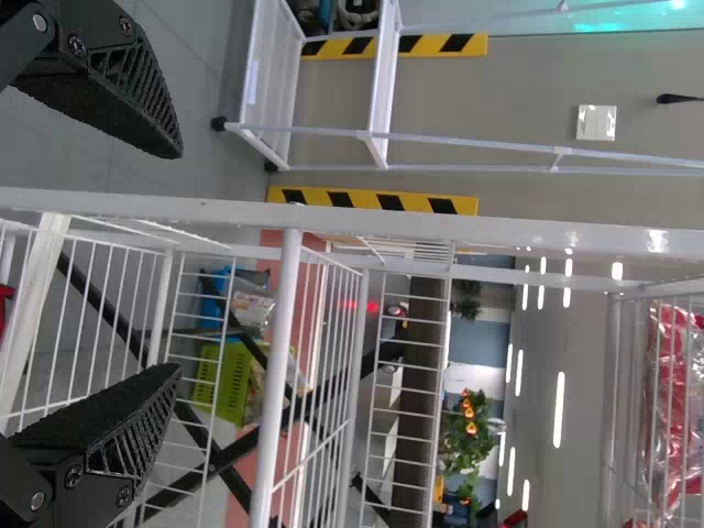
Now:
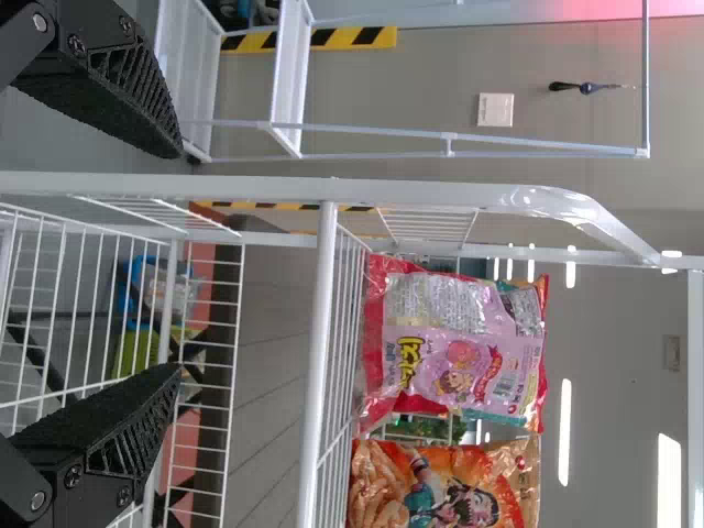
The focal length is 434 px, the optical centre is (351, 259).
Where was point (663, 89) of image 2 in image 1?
out of view
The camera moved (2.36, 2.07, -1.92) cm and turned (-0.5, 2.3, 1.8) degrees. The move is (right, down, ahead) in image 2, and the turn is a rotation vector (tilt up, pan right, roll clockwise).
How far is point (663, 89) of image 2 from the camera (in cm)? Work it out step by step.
Match in image 1: out of view, so can't triangulate
Depth ≈ 140.5 cm
